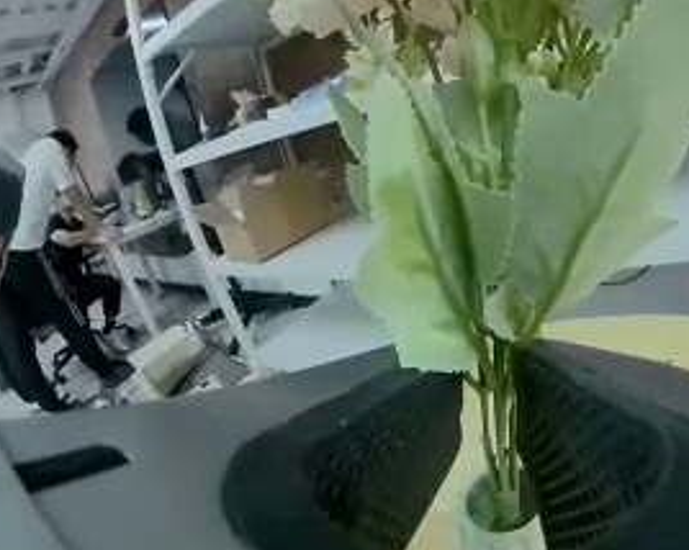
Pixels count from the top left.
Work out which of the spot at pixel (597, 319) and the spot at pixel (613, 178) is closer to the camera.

spot at pixel (613, 178)

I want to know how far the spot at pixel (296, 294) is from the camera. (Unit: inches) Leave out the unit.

91

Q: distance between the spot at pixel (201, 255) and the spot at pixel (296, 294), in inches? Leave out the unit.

29

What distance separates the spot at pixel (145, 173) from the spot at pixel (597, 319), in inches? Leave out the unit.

99

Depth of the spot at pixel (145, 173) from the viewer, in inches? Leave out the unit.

91

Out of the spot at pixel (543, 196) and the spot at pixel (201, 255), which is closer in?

spot at pixel (543, 196)

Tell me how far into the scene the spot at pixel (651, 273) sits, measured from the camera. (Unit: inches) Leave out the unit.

43

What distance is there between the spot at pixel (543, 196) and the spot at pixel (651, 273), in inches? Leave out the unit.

57

